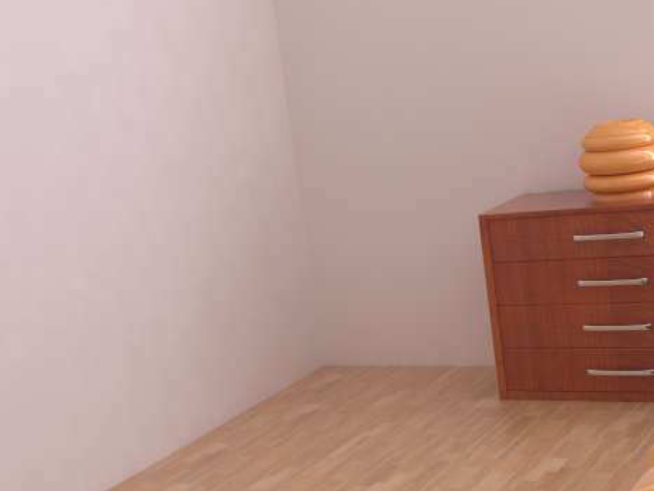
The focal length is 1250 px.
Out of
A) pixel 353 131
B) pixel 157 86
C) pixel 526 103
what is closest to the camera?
pixel 157 86

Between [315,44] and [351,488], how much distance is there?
1.88 metres

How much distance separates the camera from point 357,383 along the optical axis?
4.63 metres

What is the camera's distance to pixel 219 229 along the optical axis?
14.3ft

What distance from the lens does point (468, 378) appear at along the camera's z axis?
449 cm

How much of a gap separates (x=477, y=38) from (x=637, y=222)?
0.94 m

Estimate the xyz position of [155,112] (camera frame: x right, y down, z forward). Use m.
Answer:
(-0.56, -0.44, 4.07)

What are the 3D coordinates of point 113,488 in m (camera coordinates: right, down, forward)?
(-0.65, 0.74, 3.76)

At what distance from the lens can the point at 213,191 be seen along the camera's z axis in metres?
4.34

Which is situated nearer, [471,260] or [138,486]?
[138,486]

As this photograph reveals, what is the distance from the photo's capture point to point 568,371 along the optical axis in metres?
4.05

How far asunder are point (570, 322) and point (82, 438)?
1568 mm

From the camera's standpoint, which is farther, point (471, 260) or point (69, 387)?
point (471, 260)

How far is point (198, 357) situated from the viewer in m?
4.21

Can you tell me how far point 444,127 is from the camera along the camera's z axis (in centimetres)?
453

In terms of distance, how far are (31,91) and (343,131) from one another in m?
1.48

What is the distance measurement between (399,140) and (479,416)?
1129mm

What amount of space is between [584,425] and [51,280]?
1.64 metres

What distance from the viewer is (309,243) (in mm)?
4886

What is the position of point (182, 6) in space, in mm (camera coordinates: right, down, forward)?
(-490, -808, 4236)

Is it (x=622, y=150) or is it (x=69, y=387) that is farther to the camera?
(x=622, y=150)

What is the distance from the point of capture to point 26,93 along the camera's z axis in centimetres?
354

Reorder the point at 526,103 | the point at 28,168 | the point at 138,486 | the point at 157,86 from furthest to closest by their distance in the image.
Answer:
1. the point at 526,103
2. the point at 157,86
3. the point at 138,486
4. the point at 28,168
